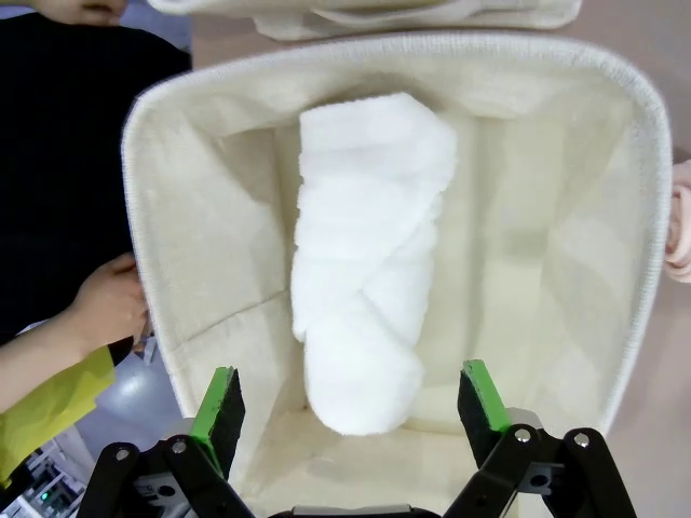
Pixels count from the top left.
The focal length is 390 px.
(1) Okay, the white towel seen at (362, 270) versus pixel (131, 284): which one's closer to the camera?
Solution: The white towel seen at (362, 270)
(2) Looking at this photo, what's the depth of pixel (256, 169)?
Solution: 9.5 inches
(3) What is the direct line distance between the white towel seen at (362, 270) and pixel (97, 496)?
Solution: 6.4 inches
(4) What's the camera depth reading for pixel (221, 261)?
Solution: 8.7 inches
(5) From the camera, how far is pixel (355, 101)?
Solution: 6.6 inches
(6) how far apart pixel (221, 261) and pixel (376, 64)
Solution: 5.7 inches
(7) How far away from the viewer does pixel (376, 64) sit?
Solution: 4.9 inches
